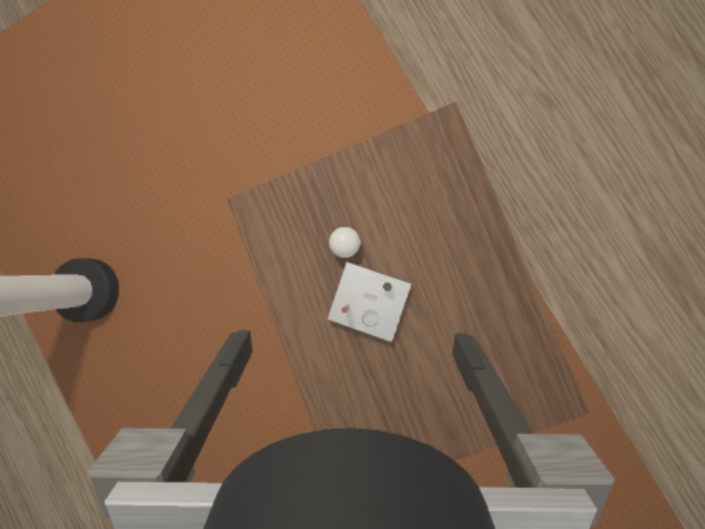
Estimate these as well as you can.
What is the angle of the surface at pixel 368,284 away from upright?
89°
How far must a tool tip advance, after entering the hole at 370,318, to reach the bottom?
1 cm
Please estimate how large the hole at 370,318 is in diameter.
2 cm
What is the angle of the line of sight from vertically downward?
5°
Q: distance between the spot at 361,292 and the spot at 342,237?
8 cm
